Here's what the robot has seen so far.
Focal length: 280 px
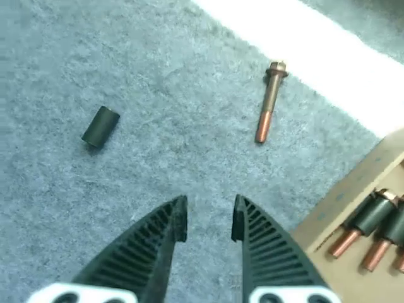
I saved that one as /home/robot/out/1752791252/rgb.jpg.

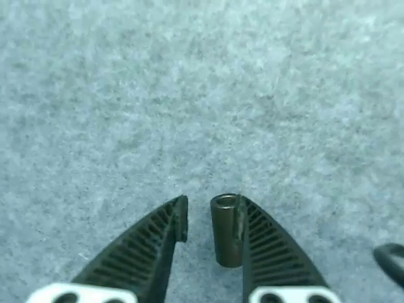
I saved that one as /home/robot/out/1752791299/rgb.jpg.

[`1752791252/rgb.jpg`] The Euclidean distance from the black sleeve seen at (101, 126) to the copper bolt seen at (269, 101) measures 15 cm.
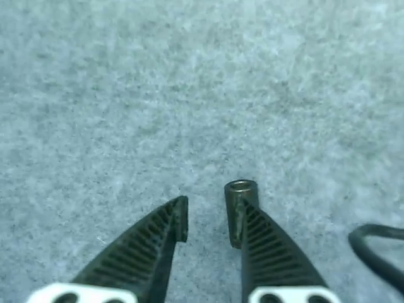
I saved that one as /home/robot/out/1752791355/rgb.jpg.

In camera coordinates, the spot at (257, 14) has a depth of 13 cm.
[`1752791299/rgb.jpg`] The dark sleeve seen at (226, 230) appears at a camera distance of 14 cm.
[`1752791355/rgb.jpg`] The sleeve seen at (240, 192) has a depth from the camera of 15 cm.
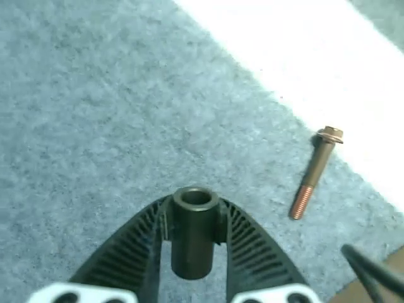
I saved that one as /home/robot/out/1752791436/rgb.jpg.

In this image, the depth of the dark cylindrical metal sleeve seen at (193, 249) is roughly 11 cm.
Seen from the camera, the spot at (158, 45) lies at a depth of 21 cm.
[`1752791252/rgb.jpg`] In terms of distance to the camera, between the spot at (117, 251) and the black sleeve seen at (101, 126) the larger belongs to the black sleeve seen at (101, 126).
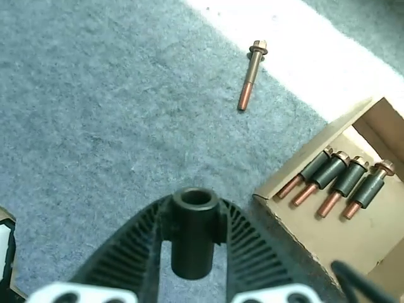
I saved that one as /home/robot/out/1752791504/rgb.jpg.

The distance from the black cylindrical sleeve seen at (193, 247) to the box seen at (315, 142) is 21 cm.
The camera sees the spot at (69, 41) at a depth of 30 cm.
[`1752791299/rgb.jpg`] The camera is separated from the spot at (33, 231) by 18 cm.
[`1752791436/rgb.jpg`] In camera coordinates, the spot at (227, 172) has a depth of 22 cm.
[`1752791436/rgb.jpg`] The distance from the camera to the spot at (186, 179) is 22 cm.
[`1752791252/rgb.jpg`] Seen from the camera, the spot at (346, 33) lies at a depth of 28 cm.
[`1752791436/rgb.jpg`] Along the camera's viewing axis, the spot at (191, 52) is 21 cm out.
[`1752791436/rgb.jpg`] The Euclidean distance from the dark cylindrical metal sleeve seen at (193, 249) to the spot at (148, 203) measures 12 cm.
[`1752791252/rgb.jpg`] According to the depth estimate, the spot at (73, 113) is 25 cm from the camera.
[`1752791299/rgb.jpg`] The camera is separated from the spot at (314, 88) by 13 cm.
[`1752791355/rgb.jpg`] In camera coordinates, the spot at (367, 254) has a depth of 15 cm.
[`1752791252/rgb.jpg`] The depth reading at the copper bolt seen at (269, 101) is 25 cm.
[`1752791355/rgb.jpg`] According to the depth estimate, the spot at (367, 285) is 16 cm from the camera.
